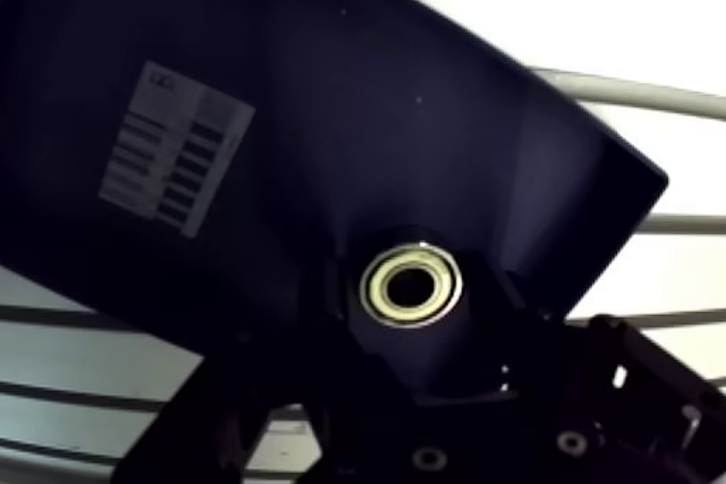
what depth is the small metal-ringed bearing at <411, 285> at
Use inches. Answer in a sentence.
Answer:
The small metal-ringed bearing at <411, 285> appears at a camera distance of 7.1 inches.
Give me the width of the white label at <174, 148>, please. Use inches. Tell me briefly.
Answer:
The white label at <174, 148> is approximately 1.4 inches in width.
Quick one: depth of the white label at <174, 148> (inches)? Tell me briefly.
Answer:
The white label at <174, 148> sits 6.4 inches from the camera.
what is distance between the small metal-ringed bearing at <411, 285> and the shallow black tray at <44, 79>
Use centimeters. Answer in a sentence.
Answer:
Measured in 3D, the distance from the small metal-ringed bearing at <411, 285> to the shallow black tray at <44, 79> is 13.8 centimeters.
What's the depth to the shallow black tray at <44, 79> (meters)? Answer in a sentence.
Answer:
The camera sees the shallow black tray at <44, 79> at a depth of 0.150 meters.
